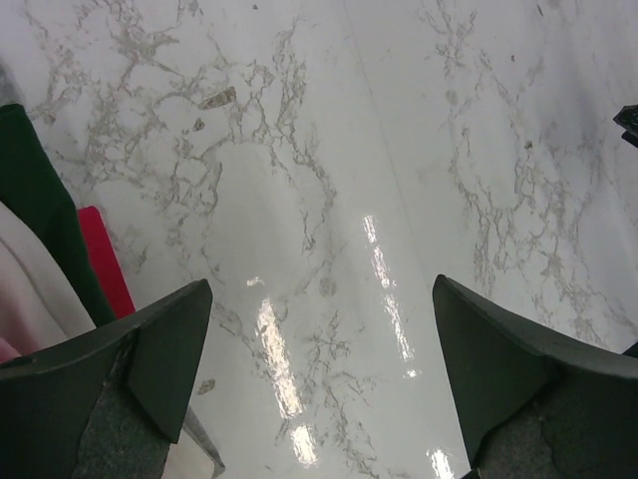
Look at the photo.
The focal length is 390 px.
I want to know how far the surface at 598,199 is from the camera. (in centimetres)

40.2 cm

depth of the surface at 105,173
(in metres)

0.204 m

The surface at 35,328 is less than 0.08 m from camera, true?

no

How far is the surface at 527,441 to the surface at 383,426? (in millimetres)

199 mm

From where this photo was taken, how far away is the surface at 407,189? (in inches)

11.5 in

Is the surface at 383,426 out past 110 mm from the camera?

yes

